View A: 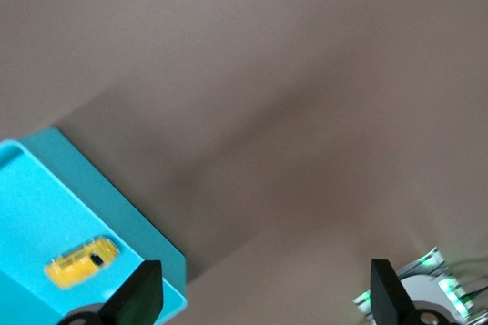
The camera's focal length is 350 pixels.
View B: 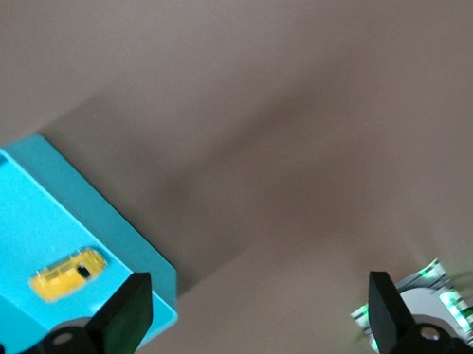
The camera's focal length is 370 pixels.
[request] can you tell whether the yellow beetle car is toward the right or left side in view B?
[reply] left
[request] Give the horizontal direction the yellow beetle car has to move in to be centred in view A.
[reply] right
